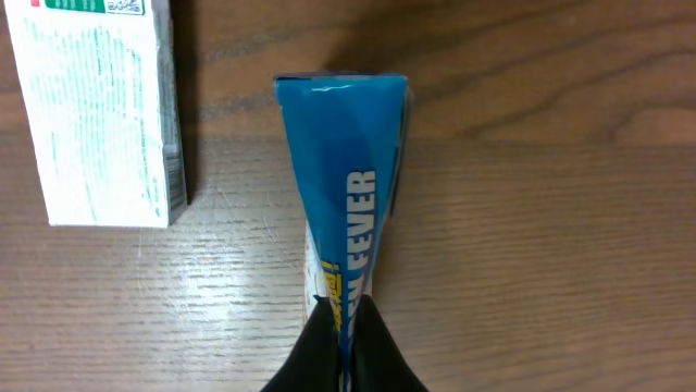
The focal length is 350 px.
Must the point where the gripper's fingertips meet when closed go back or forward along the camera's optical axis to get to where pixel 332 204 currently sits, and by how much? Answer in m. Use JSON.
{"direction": "back", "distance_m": 0.026}

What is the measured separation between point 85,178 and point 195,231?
2.09 inches

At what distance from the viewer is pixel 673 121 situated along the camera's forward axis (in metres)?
0.173

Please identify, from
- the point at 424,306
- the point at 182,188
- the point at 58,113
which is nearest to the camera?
the point at 58,113

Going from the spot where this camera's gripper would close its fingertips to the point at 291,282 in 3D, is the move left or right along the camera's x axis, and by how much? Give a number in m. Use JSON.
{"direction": "left", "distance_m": 0.028}

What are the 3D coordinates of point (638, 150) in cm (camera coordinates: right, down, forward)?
(14.9, -2.2, 17.7)

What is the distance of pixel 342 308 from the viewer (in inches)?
2.88

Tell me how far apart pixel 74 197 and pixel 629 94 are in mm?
256

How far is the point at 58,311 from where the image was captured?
7.37 inches

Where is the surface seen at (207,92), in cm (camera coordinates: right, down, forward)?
(-6.3, -4.7, 16.2)

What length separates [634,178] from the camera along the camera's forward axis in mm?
180

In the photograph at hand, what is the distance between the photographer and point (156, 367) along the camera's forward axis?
0.198 metres

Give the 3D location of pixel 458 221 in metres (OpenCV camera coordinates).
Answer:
(0.059, 0.014, 0.182)

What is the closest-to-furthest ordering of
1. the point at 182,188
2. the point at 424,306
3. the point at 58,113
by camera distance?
the point at 58,113, the point at 182,188, the point at 424,306

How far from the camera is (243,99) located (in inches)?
6.42

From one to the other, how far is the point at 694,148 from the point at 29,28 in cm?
29.9

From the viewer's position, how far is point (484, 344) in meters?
0.202

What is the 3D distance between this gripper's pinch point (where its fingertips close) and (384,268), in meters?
0.095

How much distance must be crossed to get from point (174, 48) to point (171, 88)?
2.4 cm

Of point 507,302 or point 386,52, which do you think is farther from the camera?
point 507,302

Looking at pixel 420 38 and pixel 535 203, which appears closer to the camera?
pixel 420 38

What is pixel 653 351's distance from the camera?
0.683ft

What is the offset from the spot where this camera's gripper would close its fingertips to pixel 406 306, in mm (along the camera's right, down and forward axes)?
(34, 27, 99)

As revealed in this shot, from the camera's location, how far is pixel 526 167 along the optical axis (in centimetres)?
17.6

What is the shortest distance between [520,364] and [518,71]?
165 mm

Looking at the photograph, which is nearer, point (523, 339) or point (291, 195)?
point (291, 195)

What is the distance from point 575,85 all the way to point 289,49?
0.446 feet
